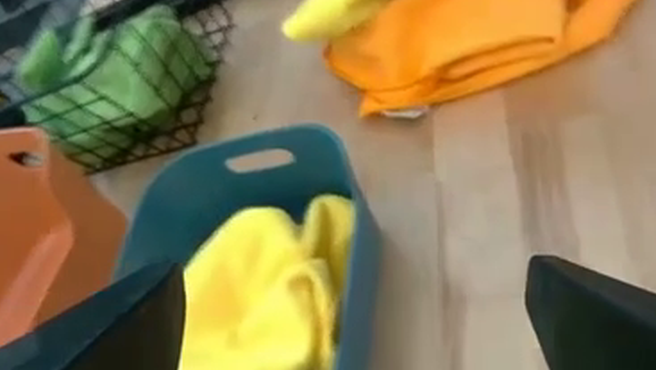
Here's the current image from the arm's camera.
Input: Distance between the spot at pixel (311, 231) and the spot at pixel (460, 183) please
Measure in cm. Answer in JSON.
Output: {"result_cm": 9.9}
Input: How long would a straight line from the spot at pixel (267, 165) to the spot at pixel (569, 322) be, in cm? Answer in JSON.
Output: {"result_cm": 28.1}
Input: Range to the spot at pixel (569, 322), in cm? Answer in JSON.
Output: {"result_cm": 9.4}
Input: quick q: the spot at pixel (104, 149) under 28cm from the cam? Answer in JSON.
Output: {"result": false}
